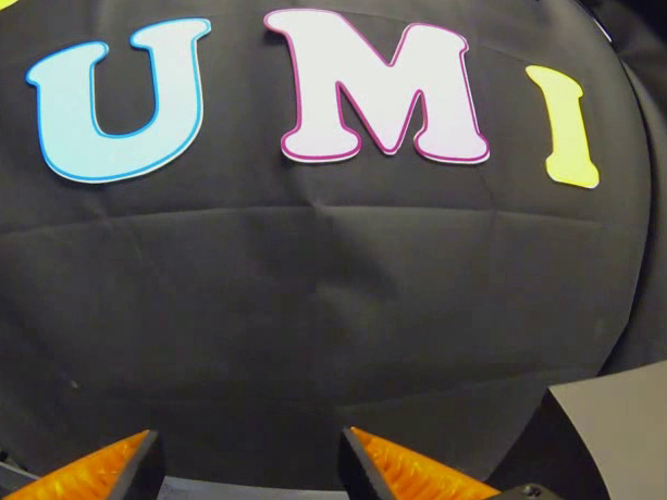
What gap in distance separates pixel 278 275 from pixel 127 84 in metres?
0.444

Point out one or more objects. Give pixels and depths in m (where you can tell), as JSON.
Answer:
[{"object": "lid", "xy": [649, 426]}, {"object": "booth wall", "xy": [246, 307], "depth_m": 0.560}]

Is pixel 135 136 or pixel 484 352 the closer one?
pixel 135 136

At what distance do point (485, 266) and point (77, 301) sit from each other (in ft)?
2.426

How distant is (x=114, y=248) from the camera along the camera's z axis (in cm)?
50.1

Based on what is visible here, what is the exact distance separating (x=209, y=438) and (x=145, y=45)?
2.847 ft

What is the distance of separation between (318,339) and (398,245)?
8.95 inches

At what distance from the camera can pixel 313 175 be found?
53.6 cm

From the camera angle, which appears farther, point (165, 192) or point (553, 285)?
point (553, 285)

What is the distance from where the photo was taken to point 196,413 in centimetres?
58.3

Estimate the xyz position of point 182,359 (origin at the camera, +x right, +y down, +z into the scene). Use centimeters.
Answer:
(-26.3, 21.9, 55.8)

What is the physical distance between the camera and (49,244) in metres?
0.472

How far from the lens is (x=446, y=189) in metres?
0.576

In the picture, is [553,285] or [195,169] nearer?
[195,169]

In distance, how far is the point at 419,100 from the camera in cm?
53.6

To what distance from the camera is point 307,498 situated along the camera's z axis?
0.264m

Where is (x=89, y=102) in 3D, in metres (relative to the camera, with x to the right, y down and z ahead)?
(-0.371, -0.302, 0.439)

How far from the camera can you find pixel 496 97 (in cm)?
55.1
